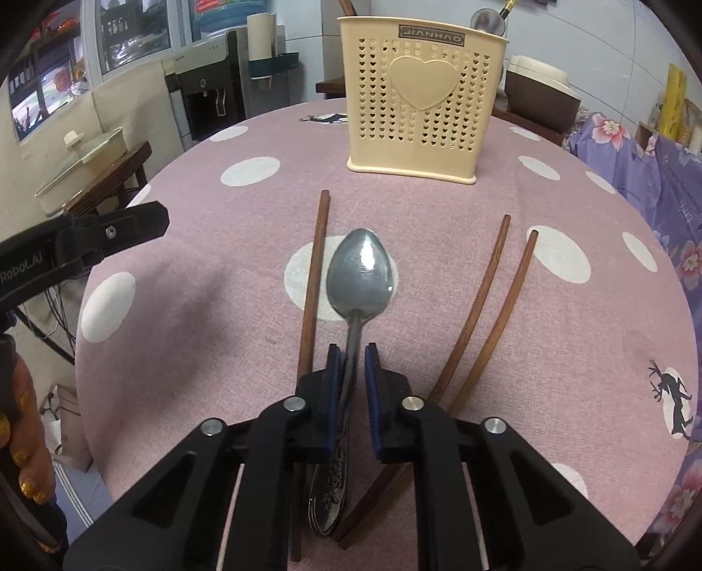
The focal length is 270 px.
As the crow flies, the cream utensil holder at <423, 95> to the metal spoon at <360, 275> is 16.6 cm.
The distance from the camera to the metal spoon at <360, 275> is 14.7 cm.
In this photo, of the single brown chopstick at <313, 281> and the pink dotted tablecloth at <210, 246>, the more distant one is the pink dotted tablecloth.
